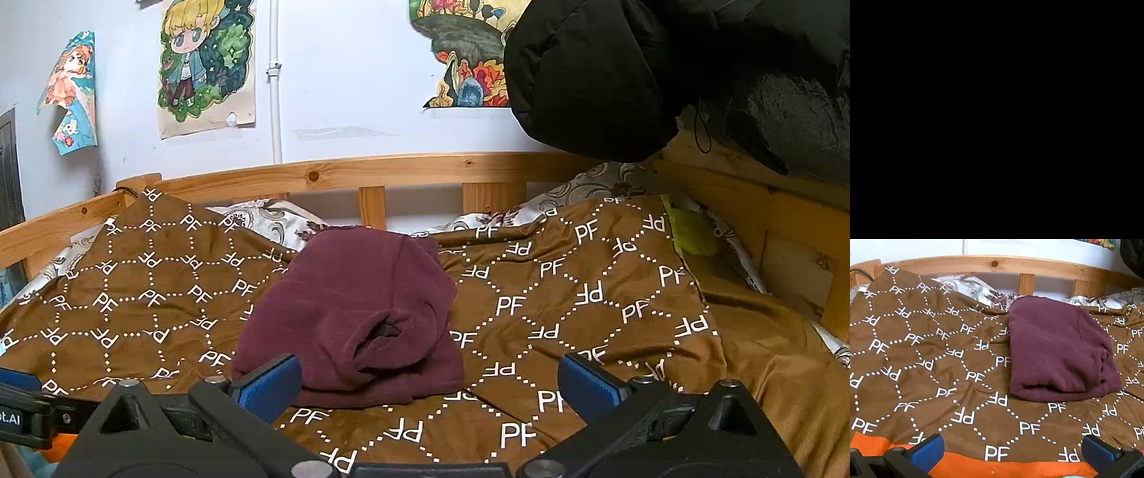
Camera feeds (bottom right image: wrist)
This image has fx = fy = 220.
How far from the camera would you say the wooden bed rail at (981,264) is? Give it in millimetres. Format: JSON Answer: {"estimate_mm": 628}
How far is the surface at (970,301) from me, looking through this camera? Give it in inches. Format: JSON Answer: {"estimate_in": 22.4}
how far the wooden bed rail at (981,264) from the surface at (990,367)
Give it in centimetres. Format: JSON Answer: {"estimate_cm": 37.4}
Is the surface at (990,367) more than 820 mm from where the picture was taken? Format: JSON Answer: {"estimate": false}
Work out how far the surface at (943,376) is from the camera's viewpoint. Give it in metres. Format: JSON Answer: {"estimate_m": 0.383}
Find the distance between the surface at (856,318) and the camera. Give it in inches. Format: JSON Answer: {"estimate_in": 14.3}
